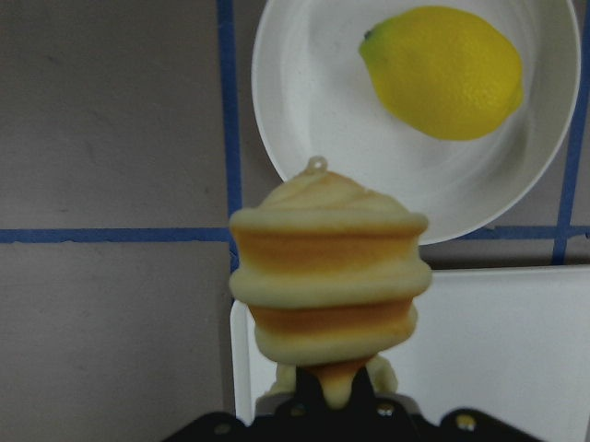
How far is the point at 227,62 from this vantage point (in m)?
0.272

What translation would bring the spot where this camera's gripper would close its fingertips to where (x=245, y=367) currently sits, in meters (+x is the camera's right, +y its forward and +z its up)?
(-0.051, 0.168, -0.055)

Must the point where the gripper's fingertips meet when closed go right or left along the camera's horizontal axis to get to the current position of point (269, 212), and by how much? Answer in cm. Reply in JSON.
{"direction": "left", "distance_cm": 1.9}

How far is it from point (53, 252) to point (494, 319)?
0.327 meters

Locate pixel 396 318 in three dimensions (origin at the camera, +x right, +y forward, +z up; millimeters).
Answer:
(27, 116, -26)

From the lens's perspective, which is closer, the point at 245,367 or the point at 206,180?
the point at 206,180

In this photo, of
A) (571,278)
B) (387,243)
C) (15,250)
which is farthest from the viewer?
(571,278)

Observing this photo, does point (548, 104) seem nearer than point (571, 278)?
Yes

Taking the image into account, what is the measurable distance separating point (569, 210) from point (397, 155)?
0.136 metres

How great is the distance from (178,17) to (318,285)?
0.225 m

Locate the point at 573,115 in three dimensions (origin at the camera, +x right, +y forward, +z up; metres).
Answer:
(0.189, 0.291, 0.072)

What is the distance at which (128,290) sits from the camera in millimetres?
310

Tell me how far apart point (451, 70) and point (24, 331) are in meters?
0.336

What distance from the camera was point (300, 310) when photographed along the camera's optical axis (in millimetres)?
110

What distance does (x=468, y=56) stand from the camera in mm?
215

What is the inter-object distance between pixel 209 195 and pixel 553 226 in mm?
249

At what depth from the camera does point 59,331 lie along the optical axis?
0.316 meters

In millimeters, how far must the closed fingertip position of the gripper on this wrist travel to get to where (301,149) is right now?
159

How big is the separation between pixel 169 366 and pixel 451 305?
0.720ft

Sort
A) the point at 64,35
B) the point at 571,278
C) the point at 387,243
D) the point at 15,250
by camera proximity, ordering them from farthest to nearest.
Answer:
1. the point at 571,278
2. the point at 15,250
3. the point at 64,35
4. the point at 387,243

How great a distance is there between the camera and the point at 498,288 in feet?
1.056

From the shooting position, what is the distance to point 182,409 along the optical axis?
339 millimetres

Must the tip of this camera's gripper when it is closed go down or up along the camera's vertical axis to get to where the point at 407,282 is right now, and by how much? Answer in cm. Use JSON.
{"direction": "up", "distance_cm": 4.1}

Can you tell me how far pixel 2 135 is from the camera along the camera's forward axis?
277 mm

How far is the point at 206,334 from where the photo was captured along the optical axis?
12.71 inches

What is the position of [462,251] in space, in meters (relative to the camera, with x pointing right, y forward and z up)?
(0.121, 0.315, -0.023)

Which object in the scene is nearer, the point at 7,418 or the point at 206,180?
the point at 206,180
